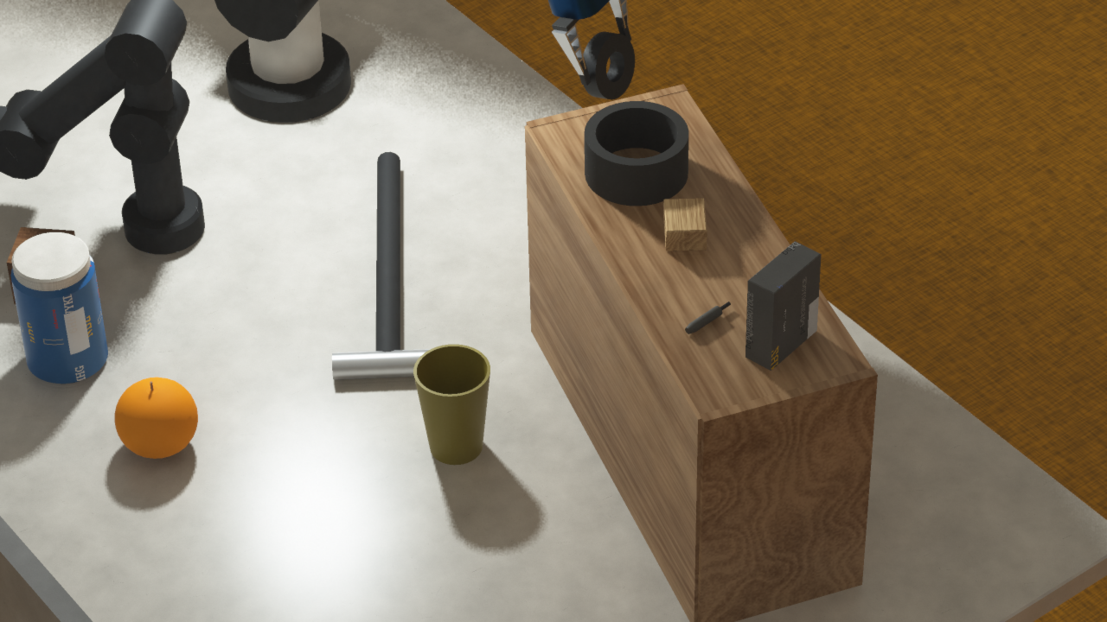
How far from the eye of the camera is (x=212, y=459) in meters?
2.899

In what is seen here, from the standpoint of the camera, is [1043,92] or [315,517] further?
[1043,92]

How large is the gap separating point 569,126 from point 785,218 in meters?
1.398

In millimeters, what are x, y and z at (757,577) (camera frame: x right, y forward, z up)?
(184, 2699, -241)

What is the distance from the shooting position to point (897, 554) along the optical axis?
9.145 ft

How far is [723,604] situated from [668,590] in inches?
2.79

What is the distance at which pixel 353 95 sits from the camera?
10.926ft

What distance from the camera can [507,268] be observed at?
3104 millimetres

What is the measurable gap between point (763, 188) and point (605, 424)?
4.840ft

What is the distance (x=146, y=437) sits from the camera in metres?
2.855

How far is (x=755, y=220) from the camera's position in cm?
274.3

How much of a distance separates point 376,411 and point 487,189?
0.359 metres

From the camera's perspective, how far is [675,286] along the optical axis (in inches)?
105.36

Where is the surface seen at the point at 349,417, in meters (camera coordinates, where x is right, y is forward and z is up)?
(-0.200, 2.939, -0.105)

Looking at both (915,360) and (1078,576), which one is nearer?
(1078,576)

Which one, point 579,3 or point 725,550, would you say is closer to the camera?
point 725,550

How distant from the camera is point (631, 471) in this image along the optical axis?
2.792 m

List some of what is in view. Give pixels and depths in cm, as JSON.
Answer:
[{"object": "jar", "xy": [59, 307], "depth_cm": 291.0}, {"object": "box", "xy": [783, 305], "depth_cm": 255.3}]
